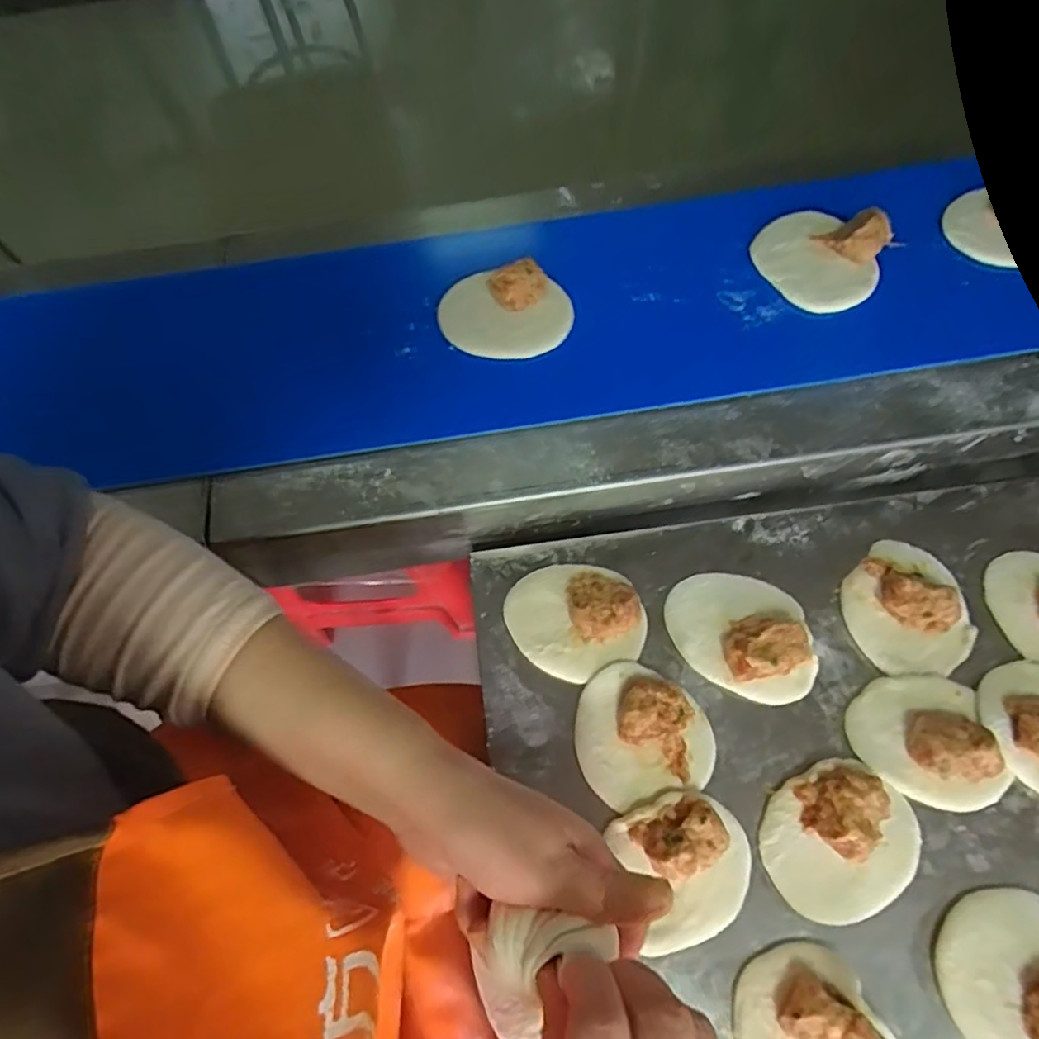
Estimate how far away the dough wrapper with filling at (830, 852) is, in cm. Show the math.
Edges: (839, 758), (839, 926)
Actual size ≈ 10.2 cm
Size in the image = 926 − 758 = 168 px
Focal length ≈ 620 px
Distance = focal length × actual size / size in the image = 620 × 10.2 / 168 = 37.6 cm
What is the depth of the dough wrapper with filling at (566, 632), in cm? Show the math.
Edges: (504, 624), (647, 624)
Actual size ≈ 10.0 cm
Size in the image = 647 − 504 = 143 px
Distance = focal length × actual size / size in the image = 620 × 10.0 / 143 = 43.4 cm
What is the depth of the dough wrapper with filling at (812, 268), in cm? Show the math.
Edges: (751, 243), (889, 243)
Actual size ≈ 10.5 cm
Size in the image = 889 − 751 = 138 px
Distance = focal length × actual size / size in the image = 620 × 10.5 / 138 = 47.2 cm
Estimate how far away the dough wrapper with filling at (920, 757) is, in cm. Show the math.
Edges: (849, 744), (997, 744)
Actual size ≈ 9.5 cm
Size in the image = 997 − 849 = 148 px
Distance = focal length × actual size / size in the image = 620 × 9.5 / 148 = 39.8 cm
